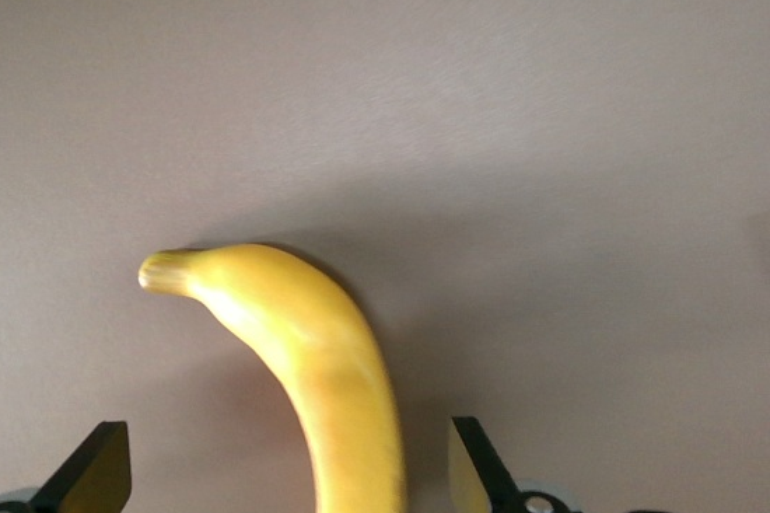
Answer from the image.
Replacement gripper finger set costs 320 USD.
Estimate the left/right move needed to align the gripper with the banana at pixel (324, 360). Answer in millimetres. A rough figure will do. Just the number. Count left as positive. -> -9
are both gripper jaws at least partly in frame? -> yes, both are
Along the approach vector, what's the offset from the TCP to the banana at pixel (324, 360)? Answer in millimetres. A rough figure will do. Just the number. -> 29
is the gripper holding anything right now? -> no, nothing gripped that I can see
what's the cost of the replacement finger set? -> The replacement finger set costs 320 USD.
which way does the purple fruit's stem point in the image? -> it's yellow, not purple; stem points left
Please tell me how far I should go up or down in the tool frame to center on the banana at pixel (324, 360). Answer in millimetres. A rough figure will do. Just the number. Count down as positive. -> -12
